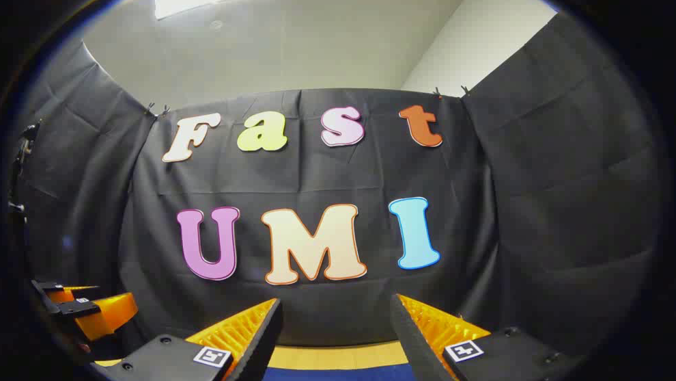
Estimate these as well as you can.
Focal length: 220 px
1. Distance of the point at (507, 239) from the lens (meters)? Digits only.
0.729
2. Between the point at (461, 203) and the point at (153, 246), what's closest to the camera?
point at (153, 246)
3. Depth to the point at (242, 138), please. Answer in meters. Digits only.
0.734
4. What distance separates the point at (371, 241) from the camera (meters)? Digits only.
0.700
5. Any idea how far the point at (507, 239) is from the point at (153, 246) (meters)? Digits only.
1.425
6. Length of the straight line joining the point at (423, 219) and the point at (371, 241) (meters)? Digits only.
0.219
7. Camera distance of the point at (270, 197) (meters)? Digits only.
0.688
